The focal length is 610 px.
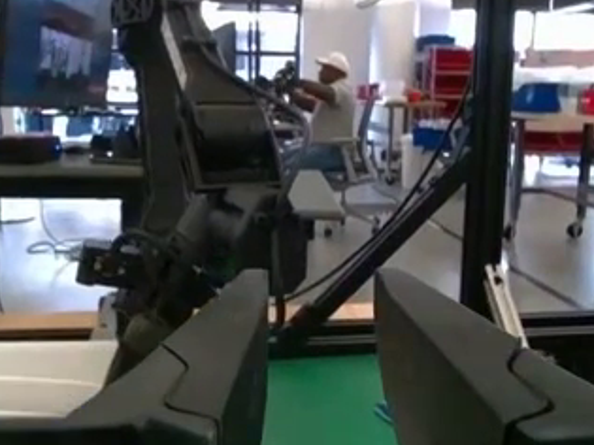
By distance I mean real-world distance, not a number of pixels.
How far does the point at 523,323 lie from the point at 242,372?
30.80 inches

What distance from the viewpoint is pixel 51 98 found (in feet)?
4.357

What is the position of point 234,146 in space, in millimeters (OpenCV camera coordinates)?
(-50, -61, 486)

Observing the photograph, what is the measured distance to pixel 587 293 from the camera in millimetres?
3316

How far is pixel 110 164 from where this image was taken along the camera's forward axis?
4.063ft

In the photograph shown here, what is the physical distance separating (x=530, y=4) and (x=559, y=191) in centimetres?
180.9

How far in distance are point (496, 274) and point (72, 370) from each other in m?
0.476

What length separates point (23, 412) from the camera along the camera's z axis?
1.710 feet

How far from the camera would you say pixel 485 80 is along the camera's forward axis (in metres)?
0.680

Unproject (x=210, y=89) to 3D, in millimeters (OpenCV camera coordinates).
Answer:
(-74, -113, 514)

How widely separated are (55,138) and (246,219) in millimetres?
998

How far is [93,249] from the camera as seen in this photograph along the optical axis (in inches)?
18.59

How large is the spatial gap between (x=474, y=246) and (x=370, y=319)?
0.158 meters

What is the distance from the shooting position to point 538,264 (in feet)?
12.431

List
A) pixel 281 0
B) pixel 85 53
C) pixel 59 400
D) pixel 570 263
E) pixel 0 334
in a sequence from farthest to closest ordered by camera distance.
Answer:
pixel 281 0
pixel 570 263
pixel 85 53
pixel 0 334
pixel 59 400

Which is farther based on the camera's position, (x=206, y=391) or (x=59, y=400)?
(x=59, y=400)

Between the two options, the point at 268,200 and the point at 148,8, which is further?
the point at 148,8

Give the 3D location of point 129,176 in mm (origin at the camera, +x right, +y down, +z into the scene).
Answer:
(-328, -90, 1175)

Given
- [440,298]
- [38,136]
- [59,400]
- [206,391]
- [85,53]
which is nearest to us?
[206,391]

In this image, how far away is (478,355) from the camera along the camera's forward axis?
75mm

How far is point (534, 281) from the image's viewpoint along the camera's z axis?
3.473m

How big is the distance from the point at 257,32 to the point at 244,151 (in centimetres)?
504.6
